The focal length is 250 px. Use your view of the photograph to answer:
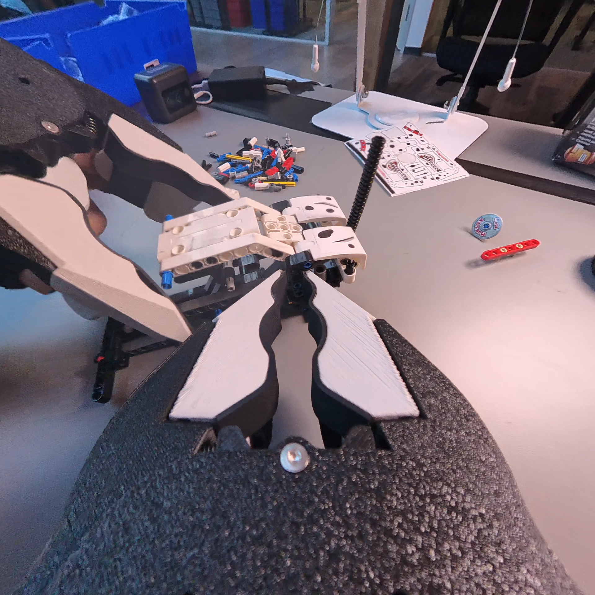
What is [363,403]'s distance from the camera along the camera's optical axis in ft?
0.219

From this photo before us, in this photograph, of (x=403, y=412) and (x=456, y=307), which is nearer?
(x=403, y=412)

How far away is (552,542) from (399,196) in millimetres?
286

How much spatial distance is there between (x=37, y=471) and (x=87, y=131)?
19.6cm

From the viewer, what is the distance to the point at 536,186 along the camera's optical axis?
284mm

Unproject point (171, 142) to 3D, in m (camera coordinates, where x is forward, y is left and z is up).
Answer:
(0.164, 0.083, 0.102)

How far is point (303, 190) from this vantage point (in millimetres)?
297

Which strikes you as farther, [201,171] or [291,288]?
[201,171]

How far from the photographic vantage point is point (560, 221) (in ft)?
0.822

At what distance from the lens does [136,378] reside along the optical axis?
178mm

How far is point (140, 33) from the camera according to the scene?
428mm

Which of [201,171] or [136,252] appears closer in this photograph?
[201,171]

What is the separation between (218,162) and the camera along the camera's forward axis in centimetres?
34.1

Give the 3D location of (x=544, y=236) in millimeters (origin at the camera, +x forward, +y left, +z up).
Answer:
(240, -238, 58)

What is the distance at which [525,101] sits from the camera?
2027 mm

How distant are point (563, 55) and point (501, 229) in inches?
165.50

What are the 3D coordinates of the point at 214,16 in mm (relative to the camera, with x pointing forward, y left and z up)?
(3744, 1248, 4209)

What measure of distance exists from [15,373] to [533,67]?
2.102 metres

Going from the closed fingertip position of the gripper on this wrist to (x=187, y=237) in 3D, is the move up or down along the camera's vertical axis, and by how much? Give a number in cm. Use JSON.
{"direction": "up", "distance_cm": 1.9}

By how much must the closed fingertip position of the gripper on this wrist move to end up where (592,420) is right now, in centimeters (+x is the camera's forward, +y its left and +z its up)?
(0.0, -18.0, -9.0)

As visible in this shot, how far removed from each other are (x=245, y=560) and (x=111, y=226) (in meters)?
0.328

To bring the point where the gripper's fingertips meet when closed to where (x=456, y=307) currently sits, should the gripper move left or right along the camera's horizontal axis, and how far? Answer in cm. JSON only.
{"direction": "right", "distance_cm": 12.8}

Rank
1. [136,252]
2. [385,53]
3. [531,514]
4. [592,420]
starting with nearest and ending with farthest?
[531,514] → [592,420] → [136,252] → [385,53]

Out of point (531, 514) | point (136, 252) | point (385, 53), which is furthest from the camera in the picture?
point (385, 53)

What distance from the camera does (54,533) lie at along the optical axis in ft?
0.428

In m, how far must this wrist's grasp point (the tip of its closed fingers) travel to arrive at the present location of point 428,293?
0.124

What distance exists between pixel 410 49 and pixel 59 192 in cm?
403.1
